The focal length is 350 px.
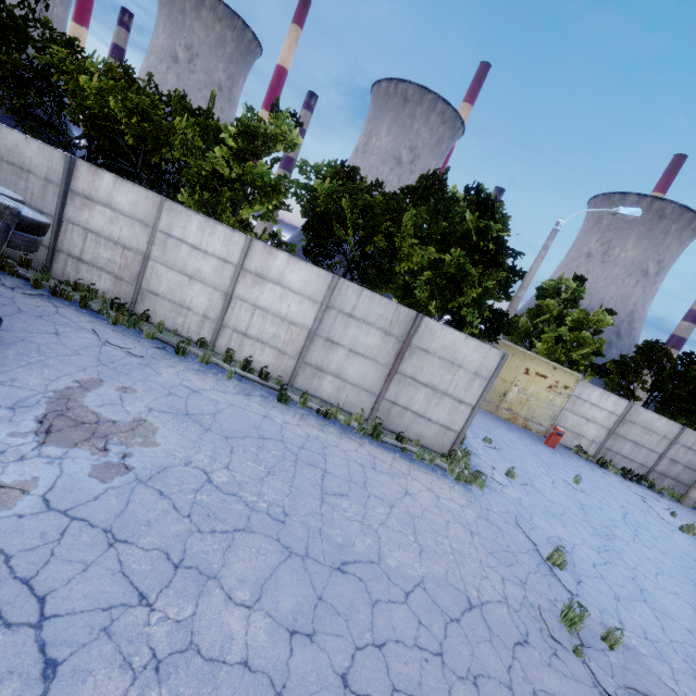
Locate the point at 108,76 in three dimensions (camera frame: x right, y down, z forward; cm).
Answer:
(-795, -899, 1153)

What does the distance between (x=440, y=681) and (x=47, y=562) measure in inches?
191

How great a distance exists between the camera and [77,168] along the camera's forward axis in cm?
1025

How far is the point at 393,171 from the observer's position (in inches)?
3091

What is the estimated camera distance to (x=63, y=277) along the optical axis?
36.0 ft

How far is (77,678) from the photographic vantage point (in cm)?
306

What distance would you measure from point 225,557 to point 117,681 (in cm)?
163

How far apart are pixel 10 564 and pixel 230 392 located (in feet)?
18.2

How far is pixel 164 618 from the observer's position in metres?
3.76

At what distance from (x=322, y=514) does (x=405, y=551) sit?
1.64m

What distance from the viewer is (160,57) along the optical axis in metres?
78.2

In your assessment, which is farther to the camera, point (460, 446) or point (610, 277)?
point (610, 277)

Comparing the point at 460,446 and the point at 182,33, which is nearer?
the point at 460,446

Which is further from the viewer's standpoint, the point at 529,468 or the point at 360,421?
the point at 529,468

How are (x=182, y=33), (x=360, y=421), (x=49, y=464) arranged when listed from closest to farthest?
1. (x=49, y=464)
2. (x=360, y=421)
3. (x=182, y=33)

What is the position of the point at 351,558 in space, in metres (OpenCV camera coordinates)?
(0.06, 3.40, 5.62)

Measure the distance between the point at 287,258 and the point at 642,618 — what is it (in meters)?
12.0

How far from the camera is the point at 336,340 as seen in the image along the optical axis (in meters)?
10.7

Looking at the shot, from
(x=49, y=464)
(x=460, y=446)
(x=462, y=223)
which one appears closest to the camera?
(x=49, y=464)

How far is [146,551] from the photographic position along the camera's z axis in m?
4.33

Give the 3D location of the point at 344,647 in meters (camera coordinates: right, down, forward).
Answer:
(-0.05, 3.68, 4.27)

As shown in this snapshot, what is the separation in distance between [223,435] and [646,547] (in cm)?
1352

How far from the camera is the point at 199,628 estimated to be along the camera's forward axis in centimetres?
381
